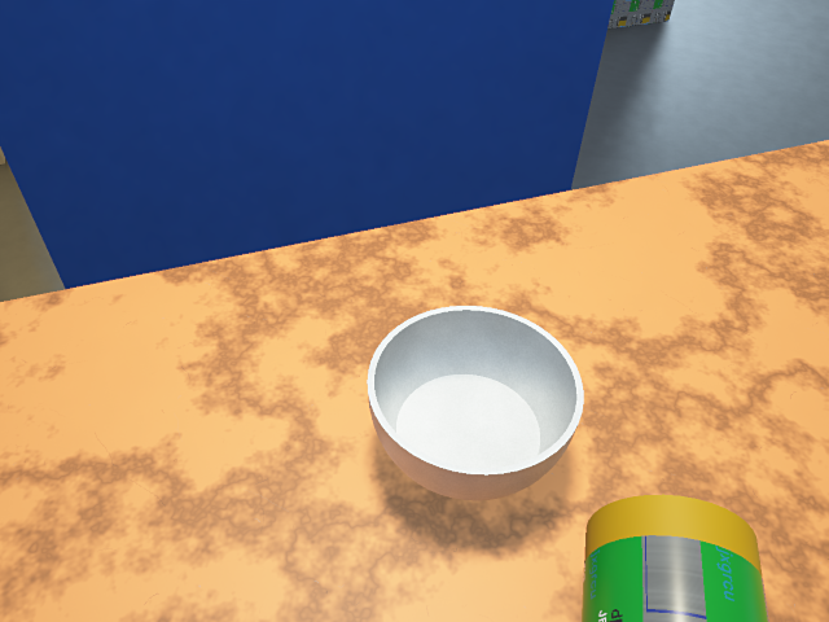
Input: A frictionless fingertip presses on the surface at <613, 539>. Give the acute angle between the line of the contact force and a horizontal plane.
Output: 36 deg
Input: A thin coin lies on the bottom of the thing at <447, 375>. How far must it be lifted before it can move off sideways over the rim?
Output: 35 millimetres
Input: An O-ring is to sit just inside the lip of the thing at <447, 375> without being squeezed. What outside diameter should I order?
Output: 84 millimetres
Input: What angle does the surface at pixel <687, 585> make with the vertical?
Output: 82 deg
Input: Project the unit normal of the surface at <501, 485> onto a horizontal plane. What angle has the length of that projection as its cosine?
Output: 6 deg
